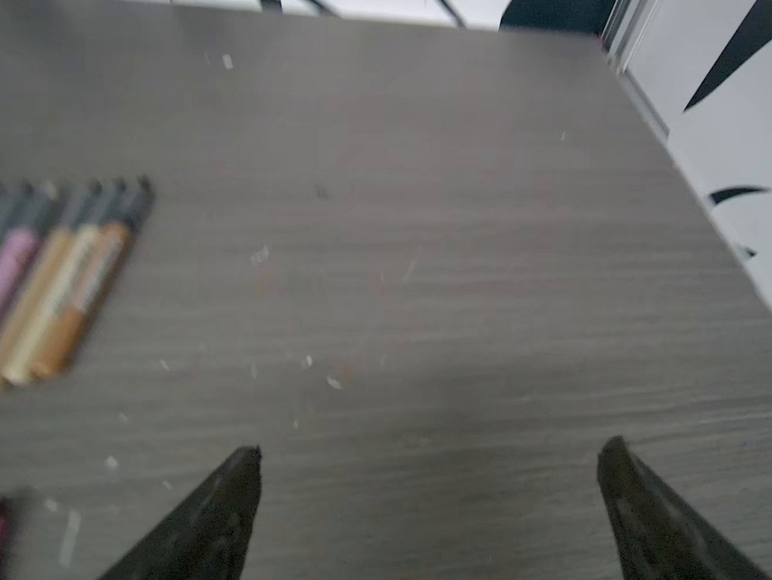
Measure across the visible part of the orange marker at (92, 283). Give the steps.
Actual span ≈ 12.4 cm
Edges: (44, 378), (147, 179)
Span in pixels = sqrt((147 - 44)^2 + (378 - 179)^2) = 224 px
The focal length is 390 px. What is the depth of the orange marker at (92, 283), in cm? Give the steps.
Depth = focal length * actual span / span in pixels = 390 * 12.4 / 224 = 21.6 cm
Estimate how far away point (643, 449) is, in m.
0.199
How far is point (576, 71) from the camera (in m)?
0.419
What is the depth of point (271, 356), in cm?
20.4
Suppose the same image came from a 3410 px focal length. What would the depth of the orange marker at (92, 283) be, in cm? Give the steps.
Depth = focal length * actual span / span in pixels = 3410 * 12.4 / 224 = 188.8 cm
